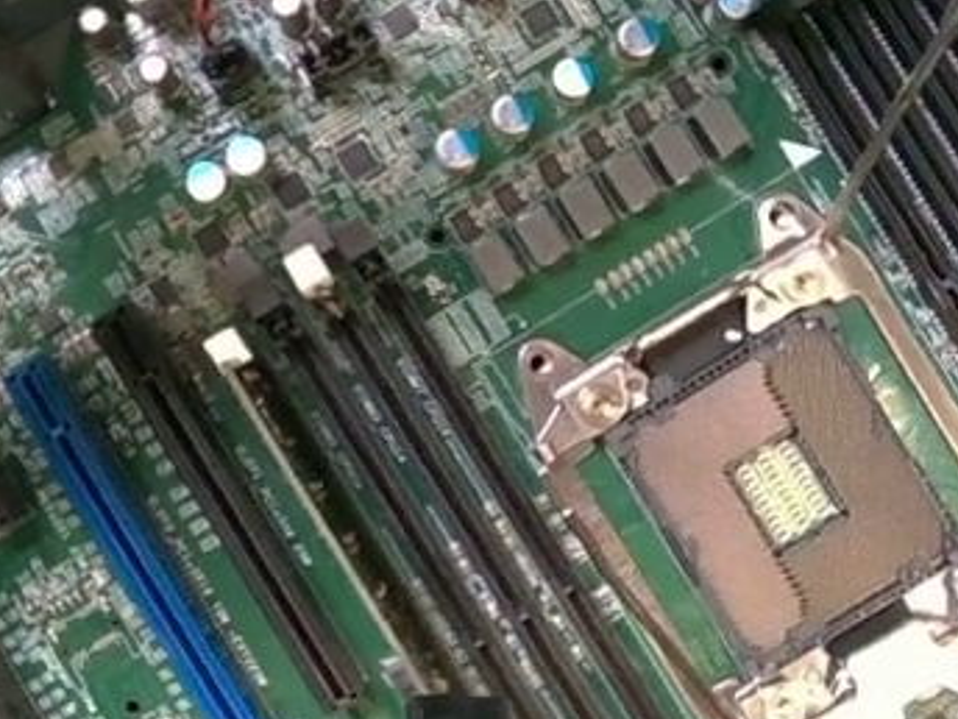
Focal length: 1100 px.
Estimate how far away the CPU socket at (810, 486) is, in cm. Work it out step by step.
True size ≈ 7.8 cm
Endpoints: (622, 598), (955, 401)
Apparent size = √((955 - 622)² + (598 - 401)²) = 387 px
Distance = focal length · true size / apparent size = 1100 · 7.8 / 387 = 22.2 cm
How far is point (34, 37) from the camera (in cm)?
22.3
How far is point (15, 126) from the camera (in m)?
0.222
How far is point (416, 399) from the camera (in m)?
0.221
